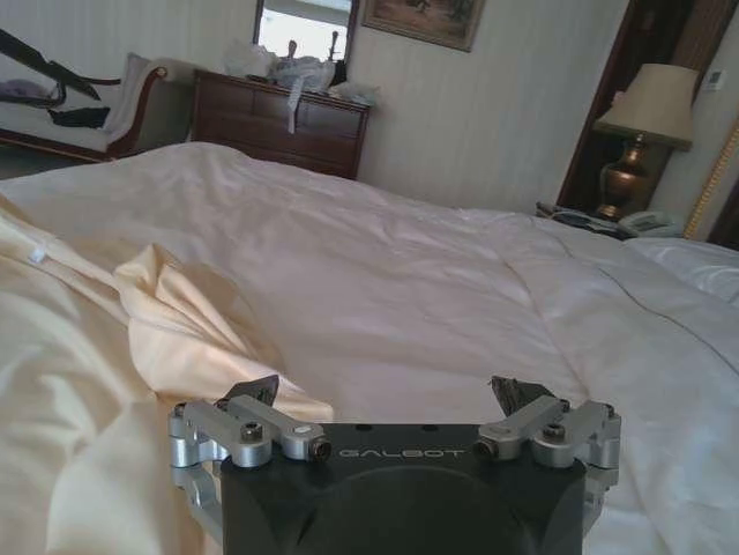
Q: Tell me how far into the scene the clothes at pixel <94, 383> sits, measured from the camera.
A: Approx. 39cm
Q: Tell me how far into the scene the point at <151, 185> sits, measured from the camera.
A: Approx. 103cm
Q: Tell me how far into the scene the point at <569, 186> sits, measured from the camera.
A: Approx. 342cm
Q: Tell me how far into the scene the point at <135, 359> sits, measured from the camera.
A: Approx. 40cm
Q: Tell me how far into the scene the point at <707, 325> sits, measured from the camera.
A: Approx. 70cm
